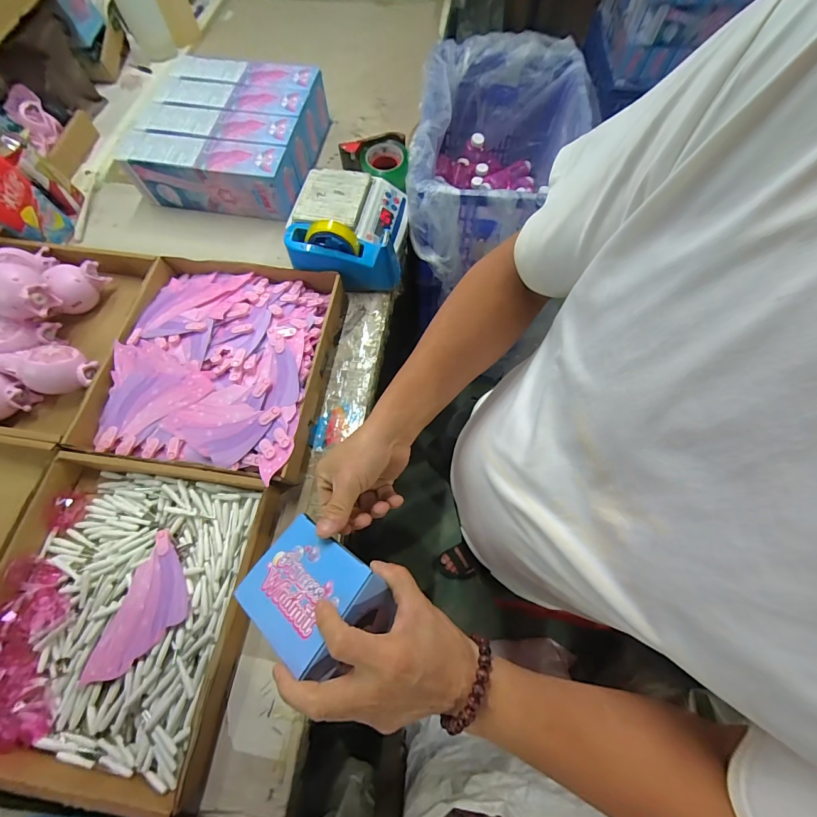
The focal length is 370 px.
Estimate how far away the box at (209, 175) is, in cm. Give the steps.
Edges: (117, 159), (301, 180)
Actual size ≈ 39.5 cm
Apparent size = √((301 − 117)² + (180 − 159)²) = 185 px
Depth = focal length × actual size ÷ apparent size = 370 × 39.5 ÷ 185 = 79.0 cm
